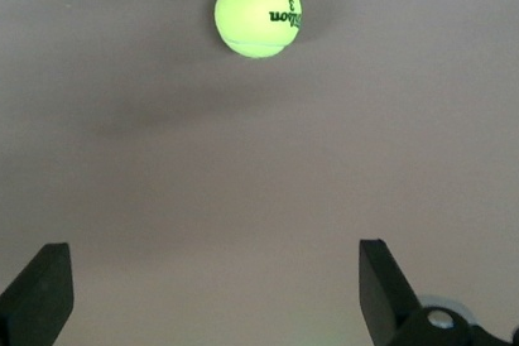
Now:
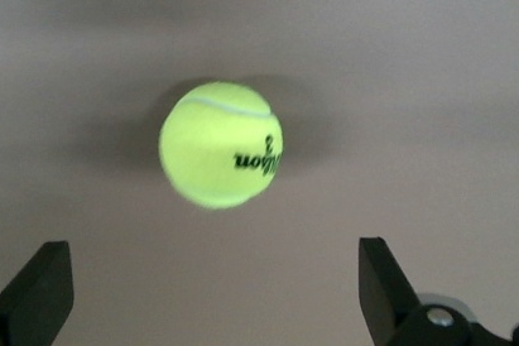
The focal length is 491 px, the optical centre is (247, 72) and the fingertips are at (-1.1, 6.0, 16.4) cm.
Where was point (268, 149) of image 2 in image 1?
[291, 8]
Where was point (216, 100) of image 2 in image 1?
out of view
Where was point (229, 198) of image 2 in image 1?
[268, 49]
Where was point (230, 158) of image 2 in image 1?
[266, 14]
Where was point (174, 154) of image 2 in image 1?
[226, 17]
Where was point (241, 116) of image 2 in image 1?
out of view
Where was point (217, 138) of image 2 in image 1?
[255, 2]
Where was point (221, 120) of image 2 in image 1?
out of view
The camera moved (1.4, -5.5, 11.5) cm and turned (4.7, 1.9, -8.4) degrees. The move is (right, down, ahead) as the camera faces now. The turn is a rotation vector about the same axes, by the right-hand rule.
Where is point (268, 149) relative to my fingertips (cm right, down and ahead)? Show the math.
Match in image 1: (291, 8)
Lens distortion: small
Corrected for the turn = (291, 8) rotated by (-4.7, -1.9, 8.4) degrees = (280, 54)
Parallax in y = 54 - 149 = -95 px
Pixels from centre = 54 - 72 = -18 px
Depth = (focal length * move down - pixels from centre * move ahead) / parallax = (491 * (-5.5) - (-18) * 11.5) / (-95) = (-2700.5 - (-207)) / (-95) = -2493.5 / (-95) = 26.2 cm
Right of the camera = (x - centre x) * depth / focal length = (268 - 247) * 26.2 / 491 = 1.1 cm
Down from the camera = (y - centre y) * depth / focal length = (149 - 72) * 26.2 / 491 = 4.1 cm
From the fingertips = (right, down, depth) - fingertips = (1.1, 4.1, 26.2) - (-1.1, 6.0, 16.4) = (2.2, -1.9, 9.8) cm
Would the fingertips close on that exact spot? no
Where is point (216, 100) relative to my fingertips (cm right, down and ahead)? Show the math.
Match in image 1: out of view, so can't triangulate
Estimated depth ≈ 26.1 cm
Right of the camera = (x - centre x) * depth / focal length = (216 - 247) * 26.1 / 491 = -1.6 cm
Down from the camera = (y - centre y) * depth / focal length = (100 - 72) * 26.1 / 491 = 1.5 cm
From the fingertips = (right, down, depth) - fingertips = (-1.6, 1.5, 26.1) - (-1.1, 6.0, 16.4) = (-0.5, -4.5, 9.7) cm
Would the fingertips close on that exact spot? no
